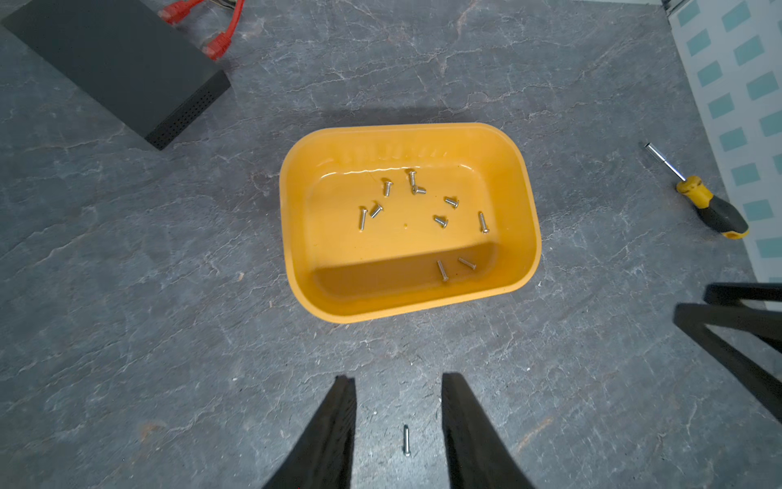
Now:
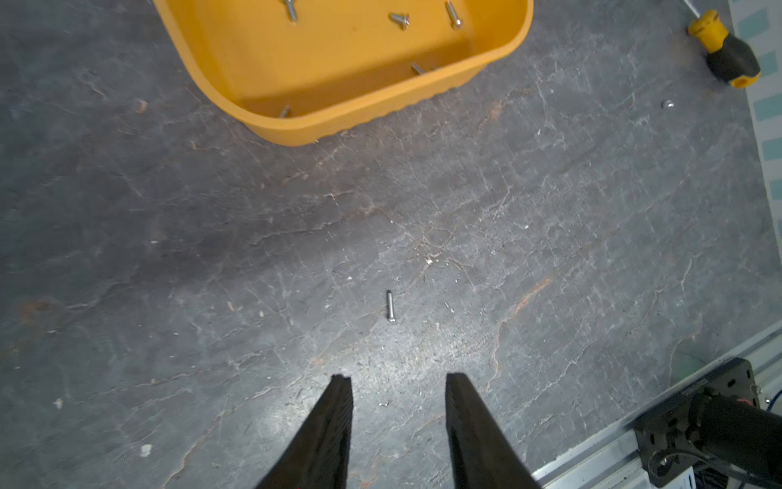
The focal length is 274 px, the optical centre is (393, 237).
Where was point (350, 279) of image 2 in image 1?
[375, 413]
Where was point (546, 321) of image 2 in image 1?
[547, 461]
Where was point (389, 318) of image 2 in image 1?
[405, 451]
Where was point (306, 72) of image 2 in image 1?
[354, 247]
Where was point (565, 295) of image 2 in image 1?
[566, 435]
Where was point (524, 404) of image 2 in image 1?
out of view
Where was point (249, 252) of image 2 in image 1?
[300, 388]
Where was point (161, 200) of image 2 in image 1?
[244, 346]
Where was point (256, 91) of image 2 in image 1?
[318, 263]
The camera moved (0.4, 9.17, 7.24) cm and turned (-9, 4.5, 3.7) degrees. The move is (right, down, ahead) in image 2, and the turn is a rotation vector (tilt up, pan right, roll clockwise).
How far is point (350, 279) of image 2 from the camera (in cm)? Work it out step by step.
Match in image 1: (375, 413)
Lens distortion: small, but non-square pixels can throw off triangulation
Estimated depth ≈ 22.7 cm
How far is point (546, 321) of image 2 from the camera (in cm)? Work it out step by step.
Match in image 1: (547, 461)
Lens distortion: small, but non-square pixels can throw off triangulation
Estimated depth ≈ 27.8 cm
